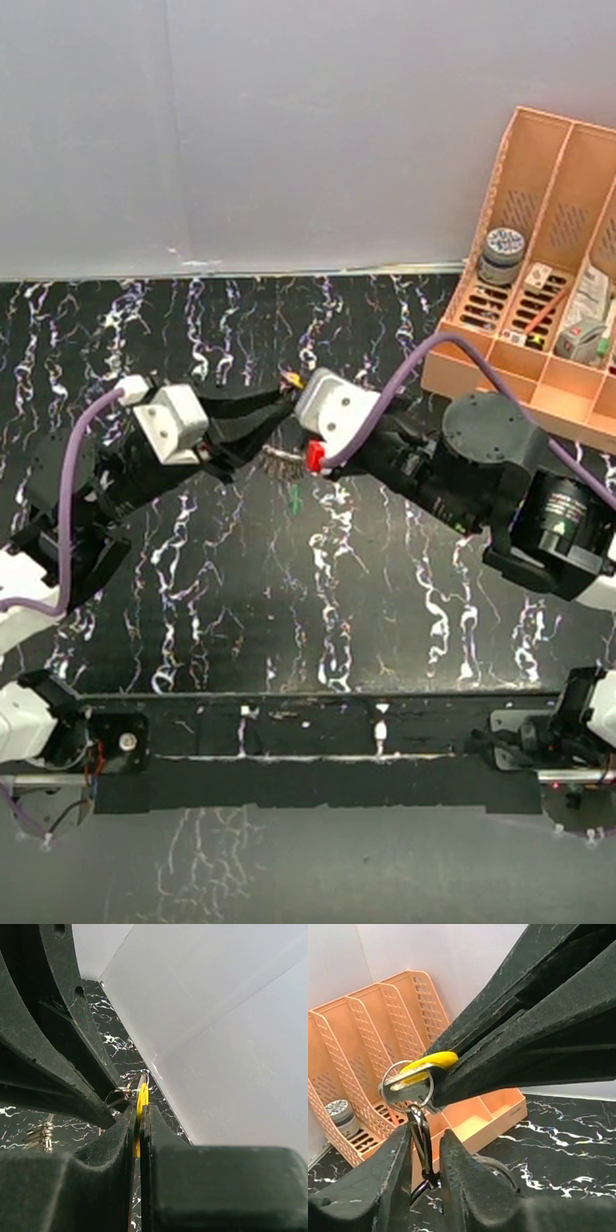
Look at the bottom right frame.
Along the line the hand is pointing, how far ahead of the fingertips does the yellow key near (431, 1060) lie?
about 0.008 m

